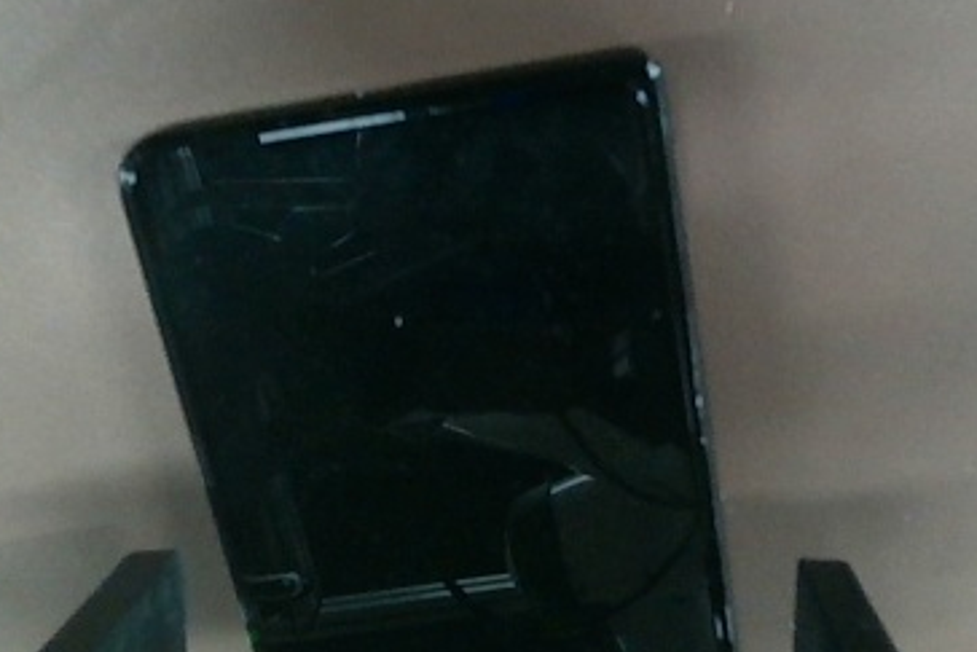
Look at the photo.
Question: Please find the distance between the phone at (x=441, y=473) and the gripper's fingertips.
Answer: 0.036 metres

